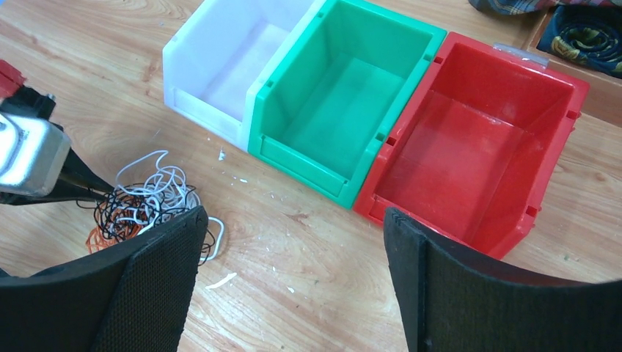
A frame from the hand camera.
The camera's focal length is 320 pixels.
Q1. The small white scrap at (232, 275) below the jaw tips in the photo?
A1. yes

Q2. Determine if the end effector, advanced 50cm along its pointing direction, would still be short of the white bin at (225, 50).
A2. no

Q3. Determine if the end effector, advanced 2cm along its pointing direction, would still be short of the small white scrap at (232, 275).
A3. yes

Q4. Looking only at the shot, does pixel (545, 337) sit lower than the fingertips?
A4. yes

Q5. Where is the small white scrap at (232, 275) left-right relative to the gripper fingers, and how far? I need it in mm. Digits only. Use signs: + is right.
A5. -71

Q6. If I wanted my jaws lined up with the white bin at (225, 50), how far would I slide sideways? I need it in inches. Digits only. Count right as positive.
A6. -3.8

